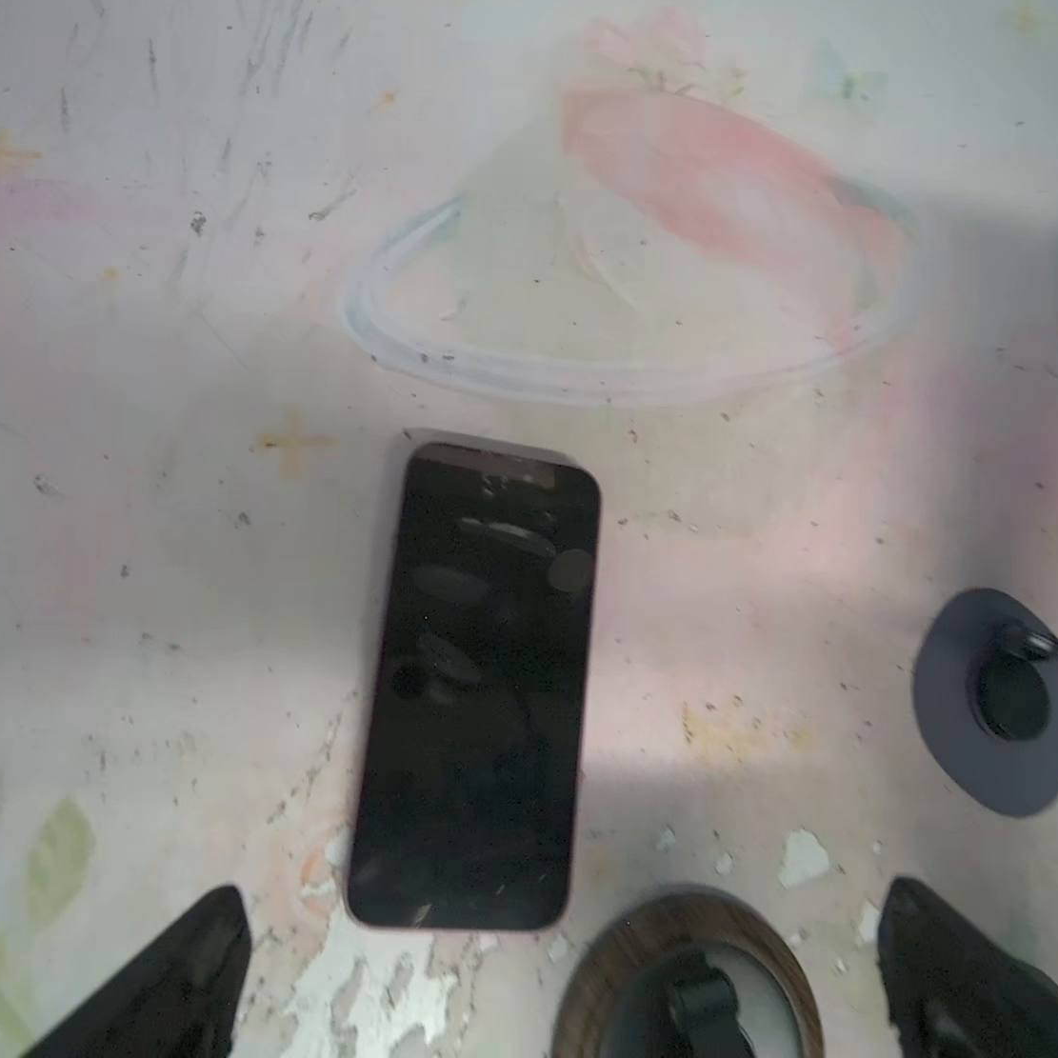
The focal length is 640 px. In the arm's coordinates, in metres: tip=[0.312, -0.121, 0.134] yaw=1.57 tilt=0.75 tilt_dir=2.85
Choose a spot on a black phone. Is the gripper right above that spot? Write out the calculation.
Black phone: pixel (460, 853)
Going straight down, the gripper lands at: (455, 804)
Error right in the image: about 0.002 m
Error up in the image: about -0.014 m
Image right, in the arm's axes = (cos(yaw), sin(yaw)) = (cos(1.57), sin(1.57)) = (0.001, 1.000)
Image up, in the arm's axes = (-sin(yaw), cos(yaw)) = (-1.000, 0.001)
Move = error right * image right + error up * image up = 0.002 * (0.001, 1.000) + (-0.014) * (-1.000, 0.001) = (0.014, 0.002) m
Target = tip + move = (0.312, -0.121) + (0.014, 0.002) = (0.326, -0.119) m
Distance to move = sqrt(0.014^2 + 0.002^2) = 0.014 m
Lined up (within 0.02 m)? 0.014 < 0.02, so yes
